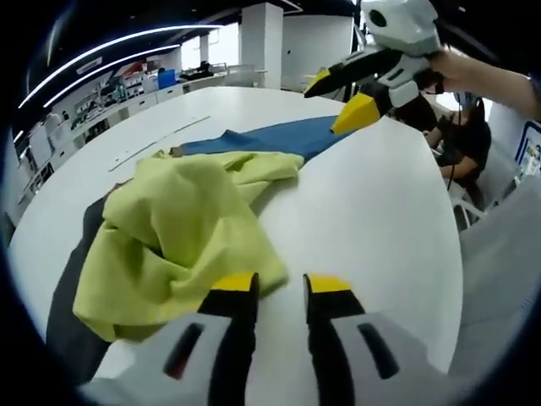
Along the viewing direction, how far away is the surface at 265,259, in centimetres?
12.9 centimetres
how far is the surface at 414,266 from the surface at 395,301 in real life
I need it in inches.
1.7 inches
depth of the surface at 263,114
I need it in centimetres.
40.2 centimetres
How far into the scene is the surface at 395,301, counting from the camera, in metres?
0.103 metres
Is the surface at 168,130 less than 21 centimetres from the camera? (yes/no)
no
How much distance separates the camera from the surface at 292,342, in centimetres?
8.7 centimetres
